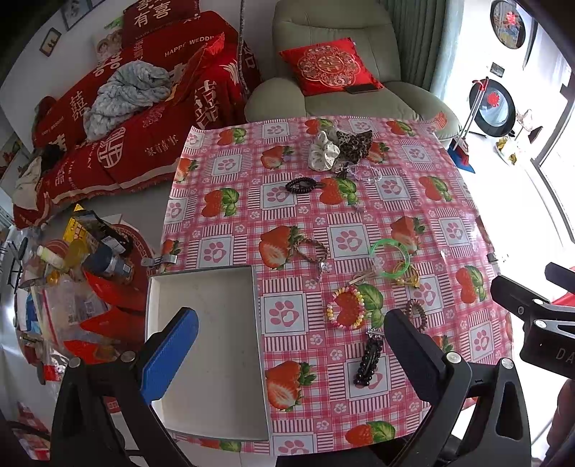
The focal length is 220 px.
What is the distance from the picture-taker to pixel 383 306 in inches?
13.56

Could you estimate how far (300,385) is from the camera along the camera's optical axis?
300 mm

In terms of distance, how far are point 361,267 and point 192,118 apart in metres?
1.055

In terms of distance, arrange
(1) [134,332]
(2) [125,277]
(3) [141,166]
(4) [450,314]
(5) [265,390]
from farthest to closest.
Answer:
(3) [141,166] > (2) [125,277] > (1) [134,332] > (4) [450,314] > (5) [265,390]

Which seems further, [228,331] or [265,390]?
[228,331]

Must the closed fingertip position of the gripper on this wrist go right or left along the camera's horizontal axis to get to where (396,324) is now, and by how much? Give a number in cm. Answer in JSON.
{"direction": "right", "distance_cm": 5.0}

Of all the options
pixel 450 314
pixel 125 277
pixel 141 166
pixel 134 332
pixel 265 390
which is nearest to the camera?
pixel 265 390

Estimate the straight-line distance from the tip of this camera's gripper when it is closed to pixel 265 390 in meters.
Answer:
0.236

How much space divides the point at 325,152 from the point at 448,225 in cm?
32.2

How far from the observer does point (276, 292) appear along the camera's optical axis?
0.371 meters

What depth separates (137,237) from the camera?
0.693 metres

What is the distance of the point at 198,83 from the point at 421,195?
1001mm

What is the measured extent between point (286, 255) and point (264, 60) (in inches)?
61.84

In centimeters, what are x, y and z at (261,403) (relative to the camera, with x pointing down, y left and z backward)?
(24.9, 4.5, -28.4)

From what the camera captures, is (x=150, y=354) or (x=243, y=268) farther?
(x=243, y=268)

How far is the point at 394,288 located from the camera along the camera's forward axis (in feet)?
1.166

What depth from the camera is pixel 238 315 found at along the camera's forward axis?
13.86 inches

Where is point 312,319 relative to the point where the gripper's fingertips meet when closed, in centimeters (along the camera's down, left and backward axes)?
(8.5, -3.7, -21.6)

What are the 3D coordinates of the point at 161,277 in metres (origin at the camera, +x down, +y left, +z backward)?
(0.060, 0.245, -0.368)

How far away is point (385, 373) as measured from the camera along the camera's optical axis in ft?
0.964

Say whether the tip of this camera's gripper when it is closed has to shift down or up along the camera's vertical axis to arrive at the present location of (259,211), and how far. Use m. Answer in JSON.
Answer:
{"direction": "up", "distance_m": 0.105}

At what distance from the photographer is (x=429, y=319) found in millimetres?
321

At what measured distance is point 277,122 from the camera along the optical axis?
23.23 inches

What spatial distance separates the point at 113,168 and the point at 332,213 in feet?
4.527

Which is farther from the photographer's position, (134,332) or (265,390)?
(134,332)

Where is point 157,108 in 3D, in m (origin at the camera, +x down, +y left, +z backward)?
(-0.807, 0.780, -0.941)

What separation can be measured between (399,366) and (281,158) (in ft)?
1.678
